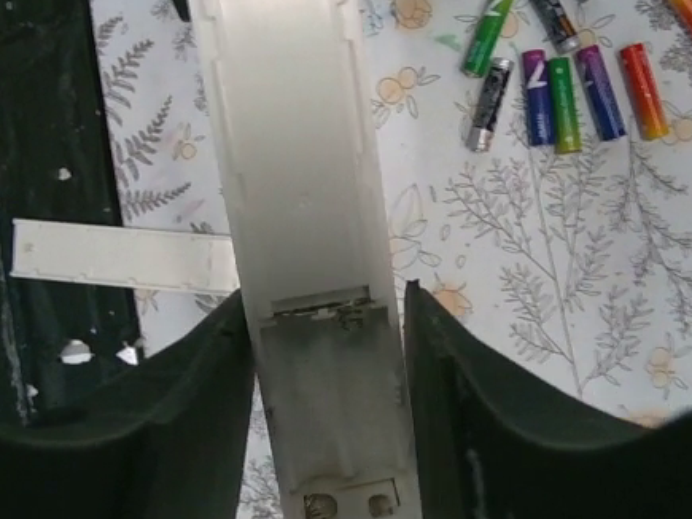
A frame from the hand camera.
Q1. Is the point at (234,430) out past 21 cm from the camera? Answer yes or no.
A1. No.

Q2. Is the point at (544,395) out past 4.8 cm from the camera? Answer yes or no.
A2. Yes.

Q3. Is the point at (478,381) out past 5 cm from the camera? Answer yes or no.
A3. Yes.

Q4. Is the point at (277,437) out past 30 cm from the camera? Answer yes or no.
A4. No.

